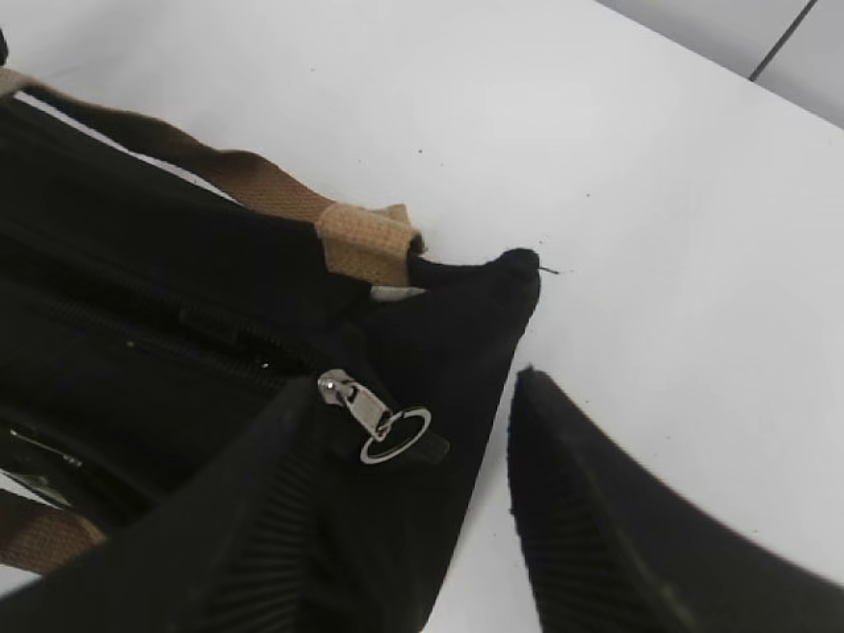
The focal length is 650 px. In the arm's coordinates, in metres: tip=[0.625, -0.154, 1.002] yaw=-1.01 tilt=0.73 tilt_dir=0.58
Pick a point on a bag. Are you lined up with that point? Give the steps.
Bag: at (218, 422)
Where the gripper would land if lowered vertically: (419, 457)
Gap right in the image: about -0.049 m
Gap up in the image: about 0.006 m
Image right, in the arm's axes = (cos(yaw), sin(yaw)) = (cos(-1.01), sin(-1.01)) = (0.532, -0.847)
Image up, in the arm's axes = (-sin(yaw), cos(yaw)) = (0.847, 0.532)
Move = gap right * image right + gap up * image up = -0.049 * (0.532, -0.847) + 0.006 * (0.847, 0.532) = (-0.021, 0.045) m
New position = tip + move = (0.625, -0.154) + (-0.021, 0.045) = (0.604, -0.109) m
Length of the move = sqrt((-0.021)^2 + 0.045^2) = 0.050 m
Lined up (within 0.02 m)? 0.050 >= 0.02, so no
